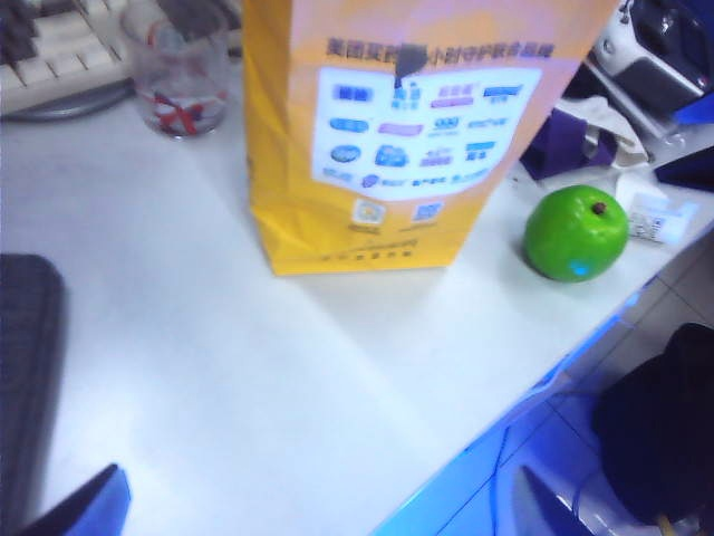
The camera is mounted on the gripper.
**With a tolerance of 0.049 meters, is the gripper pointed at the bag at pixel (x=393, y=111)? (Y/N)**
Y

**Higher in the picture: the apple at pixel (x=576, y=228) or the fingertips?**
the apple at pixel (x=576, y=228)

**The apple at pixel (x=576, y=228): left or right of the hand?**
right

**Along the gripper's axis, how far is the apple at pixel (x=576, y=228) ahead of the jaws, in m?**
0.304

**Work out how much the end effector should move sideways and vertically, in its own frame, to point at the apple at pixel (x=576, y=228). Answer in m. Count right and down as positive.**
(0.172, 0.087)

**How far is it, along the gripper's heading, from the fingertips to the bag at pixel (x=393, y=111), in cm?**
19.6

